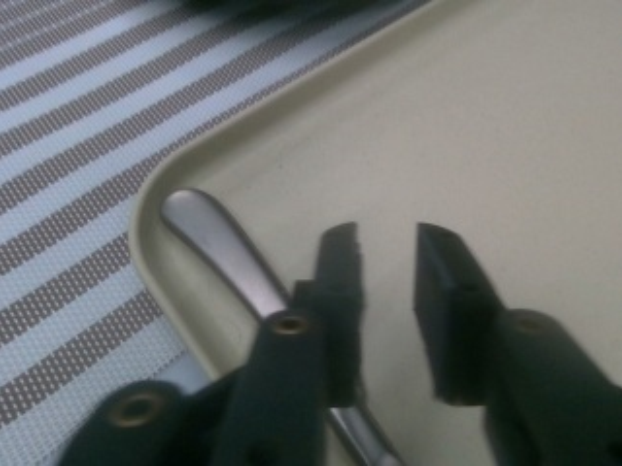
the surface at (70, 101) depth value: 17.7 cm
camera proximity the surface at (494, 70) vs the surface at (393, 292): The surface at (393, 292)
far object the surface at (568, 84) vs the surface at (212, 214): The surface at (568, 84)
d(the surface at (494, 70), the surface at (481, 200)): 6.6 cm
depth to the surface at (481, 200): 14.7 cm
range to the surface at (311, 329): 7.1 cm
